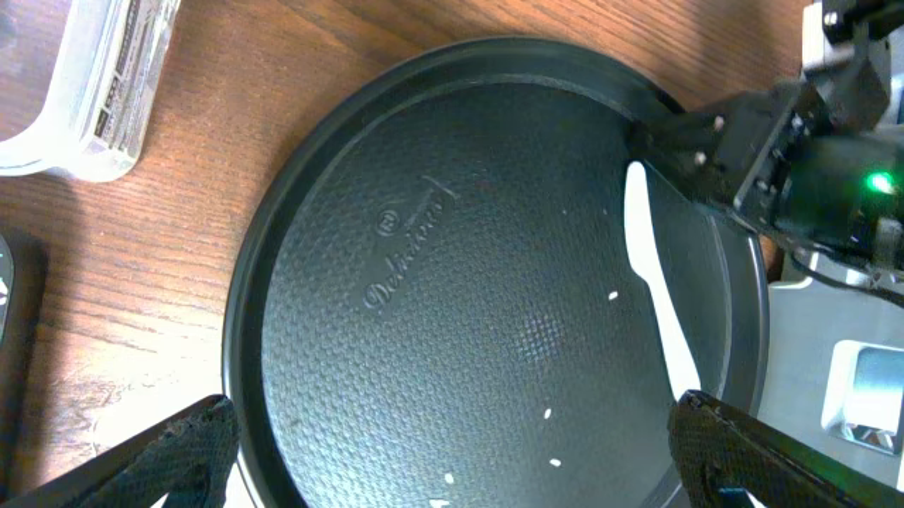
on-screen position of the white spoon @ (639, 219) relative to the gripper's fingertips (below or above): above
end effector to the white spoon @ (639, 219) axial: 21.8 centimetres
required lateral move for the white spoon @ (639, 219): right
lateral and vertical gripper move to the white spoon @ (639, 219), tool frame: right: 12.4 centimetres, then down: 4.2 centimetres
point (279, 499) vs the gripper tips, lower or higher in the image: lower
